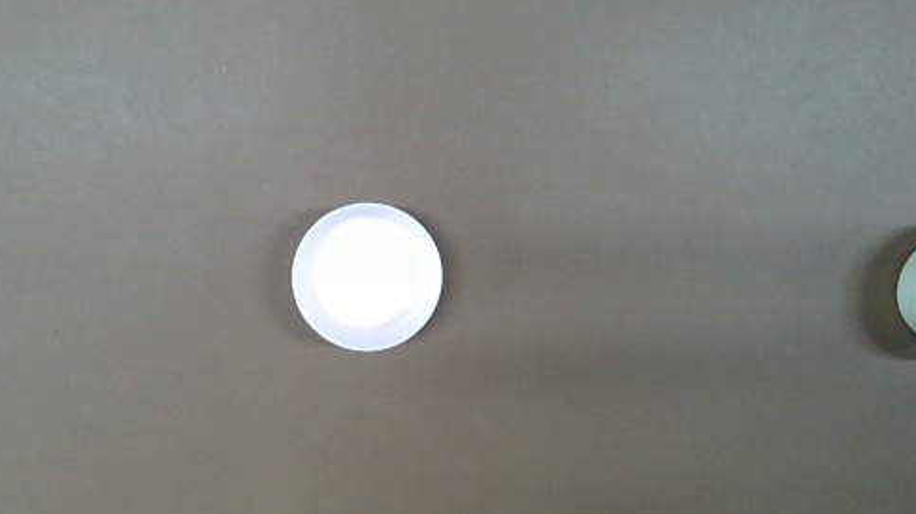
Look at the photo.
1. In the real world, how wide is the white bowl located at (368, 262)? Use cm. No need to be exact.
It's about 12 centimeters across.
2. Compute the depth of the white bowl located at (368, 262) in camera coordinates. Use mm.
623 millimeters.
